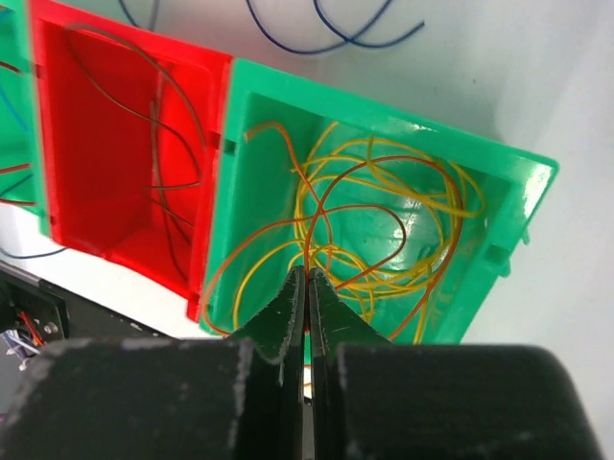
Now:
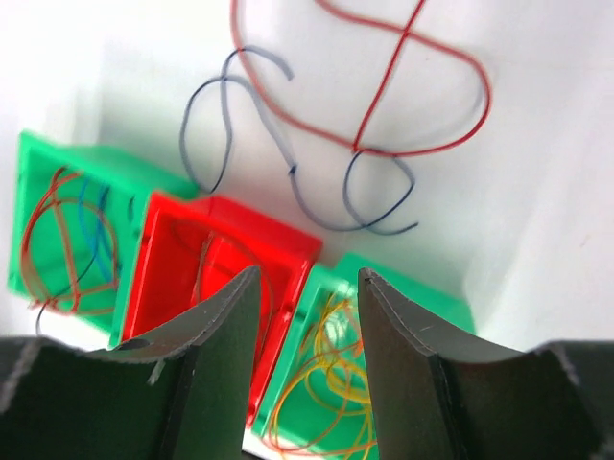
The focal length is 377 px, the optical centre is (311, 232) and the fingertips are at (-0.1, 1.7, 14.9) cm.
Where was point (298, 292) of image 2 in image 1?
[222, 111]
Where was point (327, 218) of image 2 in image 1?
[297, 40]
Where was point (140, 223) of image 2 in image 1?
[26, 48]
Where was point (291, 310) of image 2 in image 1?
[217, 142]
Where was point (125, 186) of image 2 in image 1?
out of view
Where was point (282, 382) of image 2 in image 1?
[222, 252]
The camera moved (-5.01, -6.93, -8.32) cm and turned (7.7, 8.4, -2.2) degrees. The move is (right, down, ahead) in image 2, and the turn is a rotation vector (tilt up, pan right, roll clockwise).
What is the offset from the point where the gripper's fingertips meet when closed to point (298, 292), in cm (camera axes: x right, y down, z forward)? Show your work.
Same point in image 1: (222, 111)
Lens distortion: small
Without the rotation = (222, 111) rotated by (-7.7, -8.4, 2.2) degrees = (169, 156)
Disparity in y = 156 − 292 = -136 px
Pixels from centre = 156 − 232 = -76 px
Depth = (focal length × move down − pixels from centre × move ahead) / disparity = (377 × (-6.93) − (-76) × (-8.32)) / (-136) = (-2612.61 − 632.32) / (-136) = -3244.93 / (-136) = 23.9 cm
Right of the camera = (x − centre x) × depth / focal length = (298 − 311) × 23.9 / 377 = -0.8 cm
Down from the camera = (y − centre y) × depth / focal length = (292 − 232) × 23.9 / 377 = 3.8 cm
Offset = (right, down, depth) − fingertips = (-0.8, 3.8, 23.9) − (-0.1, 1.7, 14.9) = (-0.7, 2.1, 9.0) cm
If I closed now, would that point be between the fingertips? no
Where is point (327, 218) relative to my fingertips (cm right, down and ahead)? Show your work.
Same point in image 1: (297, 40)
Lens distortion: small
Without the rotation = (297, 40) rotated by (-7.7, -8.4, 2.2) degrees = (249, 96)
Disparity in y = 96 − 218 = -122 px
Pixels from centre = 96 − 232 = -136 px
Depth = (focal length × move down − pixels from centre × move ahead) / disparity = (377 × (-6.93) − (-136) × (-8.32)) / (-122) = (-2612.61 − 1131.52) / (-122) = -3744.13 / (-122) = 30.7 cm
Right of the camera = (x − centre x) × depth / focal length = (327 − 311) × 30.7 / 377 = 1.3 cm
Down from the camera = (y − centre y) × depth / focal length = (218 − 232) × 30.7 / 377 = -1.1 cm
Offset = (right, down, depth) − fingertips = (1.3, -1.1, 30.7) − (-0.1, 1.7, 14.9) = (1.4, -2.8, 15.8) cm
If I closed now, would that point be between the fingertips? no
